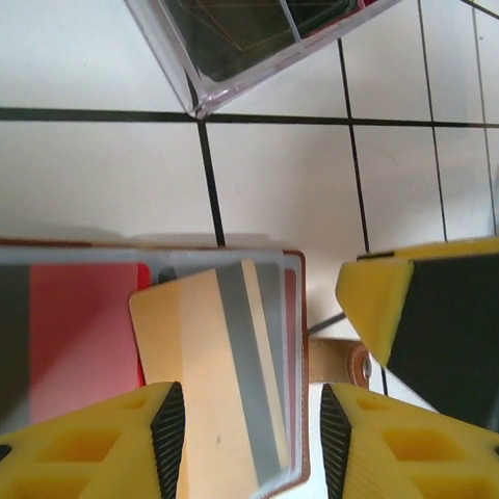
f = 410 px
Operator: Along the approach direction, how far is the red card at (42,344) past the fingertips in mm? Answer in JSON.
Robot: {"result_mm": 19}
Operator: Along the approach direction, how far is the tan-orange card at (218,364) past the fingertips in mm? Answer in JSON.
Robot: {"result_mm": 42}
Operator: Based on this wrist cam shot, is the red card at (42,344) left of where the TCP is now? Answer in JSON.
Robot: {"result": true}
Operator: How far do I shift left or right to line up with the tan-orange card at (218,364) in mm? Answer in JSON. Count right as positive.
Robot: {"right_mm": -11}
